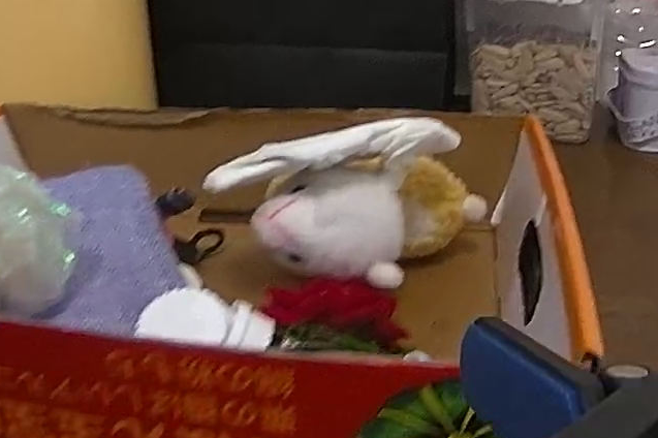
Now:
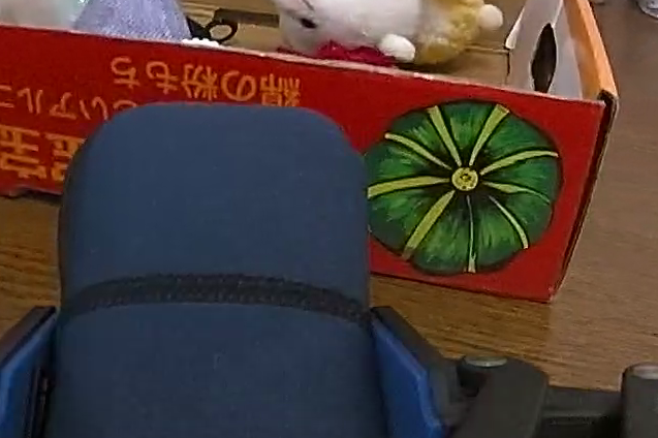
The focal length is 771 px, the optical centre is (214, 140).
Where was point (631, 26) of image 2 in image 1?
[614, 163]
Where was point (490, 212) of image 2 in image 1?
out of view
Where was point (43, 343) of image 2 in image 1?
out of view
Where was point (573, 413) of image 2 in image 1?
on the gripper
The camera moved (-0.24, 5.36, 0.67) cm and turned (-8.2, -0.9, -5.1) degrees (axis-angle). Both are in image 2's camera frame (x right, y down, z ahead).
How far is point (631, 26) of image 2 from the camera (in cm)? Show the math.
Same point in image 1: (614, 163)
Lens distortion: too large to triangulate
Depth by eye ≈ 48.0 cm
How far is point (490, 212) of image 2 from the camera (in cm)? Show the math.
Same point in image 1: out of view, so can't triangulate
Depth by eye ≈ 21.2 cm
